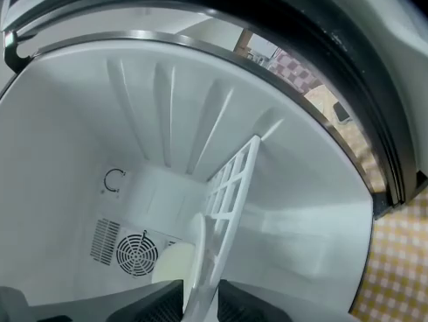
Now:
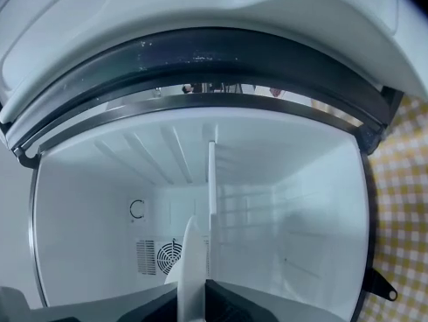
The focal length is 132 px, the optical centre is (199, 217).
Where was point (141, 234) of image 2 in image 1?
[107, 211]
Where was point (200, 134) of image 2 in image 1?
[255, 118]
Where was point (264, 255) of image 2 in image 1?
[236, 279]
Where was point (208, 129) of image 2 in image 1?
[267, 118]
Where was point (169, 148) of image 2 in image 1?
[202, 116]
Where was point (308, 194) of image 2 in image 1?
[307, 234]
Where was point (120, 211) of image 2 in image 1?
[92, 174]
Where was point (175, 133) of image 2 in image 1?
[226, 99]
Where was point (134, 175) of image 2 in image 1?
[130, 135]
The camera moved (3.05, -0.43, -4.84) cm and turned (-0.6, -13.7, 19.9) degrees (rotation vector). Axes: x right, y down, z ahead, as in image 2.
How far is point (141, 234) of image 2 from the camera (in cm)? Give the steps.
Match in image 1: (107, 211)
Lens distortion: too large to triangulate
Depth ~ 30.8 cm
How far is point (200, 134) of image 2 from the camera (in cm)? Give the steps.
Match in image 1: (255, 118)
Lens distortion: too large to triangulate
Depth ~ 12.1 cm
